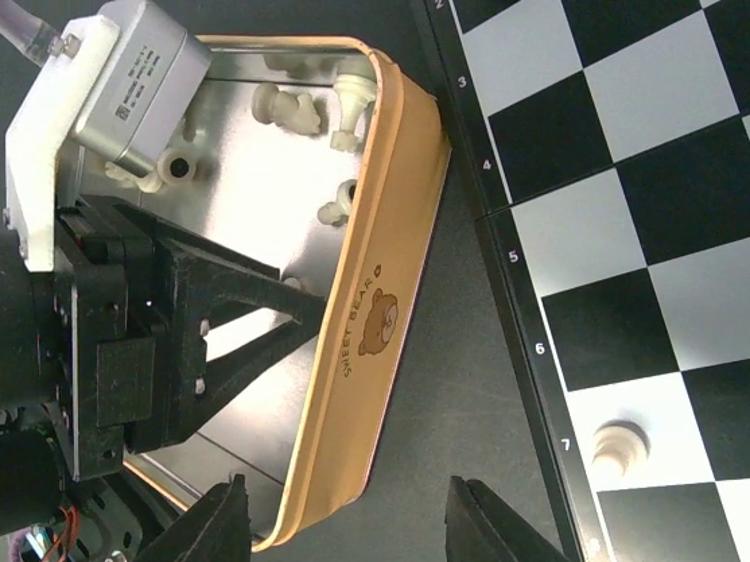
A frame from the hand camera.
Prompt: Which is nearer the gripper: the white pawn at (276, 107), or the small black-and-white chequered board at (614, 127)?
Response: small black-and-white chequered board

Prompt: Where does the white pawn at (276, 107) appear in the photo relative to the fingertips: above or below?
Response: above

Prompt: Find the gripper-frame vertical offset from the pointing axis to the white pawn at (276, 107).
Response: 57 mm up

